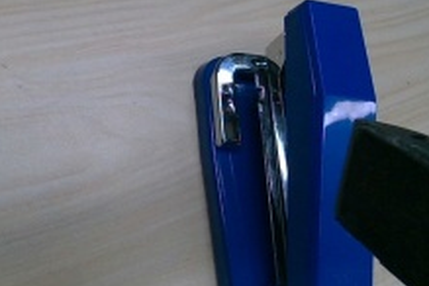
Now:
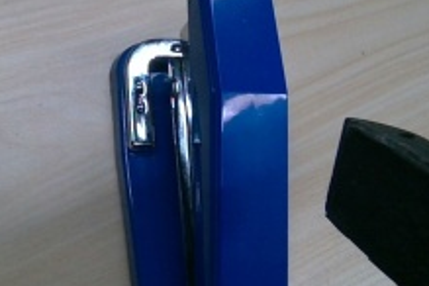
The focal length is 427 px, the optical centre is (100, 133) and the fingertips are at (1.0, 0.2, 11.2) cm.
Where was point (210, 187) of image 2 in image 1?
[309, 179]
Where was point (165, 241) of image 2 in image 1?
[250, 229]
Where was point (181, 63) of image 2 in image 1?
[266, 75]
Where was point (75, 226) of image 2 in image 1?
[166, 211]
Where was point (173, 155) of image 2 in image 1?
[261, 153]
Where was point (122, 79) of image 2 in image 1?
[209, 85]
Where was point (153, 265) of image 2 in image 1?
[240, 248]
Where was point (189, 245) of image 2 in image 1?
[277, 231]
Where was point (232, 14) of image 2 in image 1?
[329, 32]
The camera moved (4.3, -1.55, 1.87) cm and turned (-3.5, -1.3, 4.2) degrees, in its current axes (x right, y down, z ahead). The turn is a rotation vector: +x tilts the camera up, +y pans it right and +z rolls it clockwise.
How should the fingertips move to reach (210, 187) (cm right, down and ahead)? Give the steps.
Same point in image 1: (309, 179)
Lens distortion: small
Corrected for the turn = (309, 179) rotated by (3.5, 1.3, -4.2) degrees = (322, 137)
Disparity in x = 322 - 210 = 112 px
Pixels from centre = 322 - 100 = 222 px
Depth = (focal length · move right - pixels from centre · move ahead) / disparity = (427 · 4.3 - 222 · 1.87) / 112 = (1836.1 - 415.14) / 112 = 1420.96 / 112 = 12.7 cm
Right of the camera = (x - centre x) · depth / focal length = (210 - 100) · 12.7 / 427 = 3.3 cm
Down from the camera = (y - centre y) · depth / focal length = (187 - 133) · 12.7 / 427 = 1.6 cm
From the fingertips = (right, down, depth) - fingertips = (3.3, 1.6, 12.7) - (1.0, 0.2, 11.2) = (2.3, 1.4, 1.5) cm
Would the fingertips close on that exact spot? no
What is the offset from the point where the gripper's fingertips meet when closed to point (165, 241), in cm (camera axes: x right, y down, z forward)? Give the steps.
Same point in image 1: (250, 229)
Lens distortion: small
Corrected for the turn = (250, 229) rotated by (3.5, 1.3, -4.2) degrees = (265, 191)
Disparity in x = 265 - 165 = 100 px
Pixels from centre = 265 - 100 = 165 px
Depth = (focal length · move right - pixels from centre · move ahead) / disparity = (427 · 4.3 - 165 · 1.87) / 100 = (1836.1 - 308.55) / 100 = 1527.55 / 100 = 15.3 cm
Right of the camera = (x - centre x) · depth / focal length = (165 - 100) · 15.3 / 427 = 2.3 cm
Down from the camera = (y - centre y) · depth / focal length = (241 - 133) · 15.3 / 427 = 3.9 cm
From the fingertips = (right, down, depth) - fingertips = (2.3, 3.9, 15.3) - (1.0, 0.2, 11.2) = (1.3, 3.7, 4.1) cm
Would the fingertips close on that exact spot? no
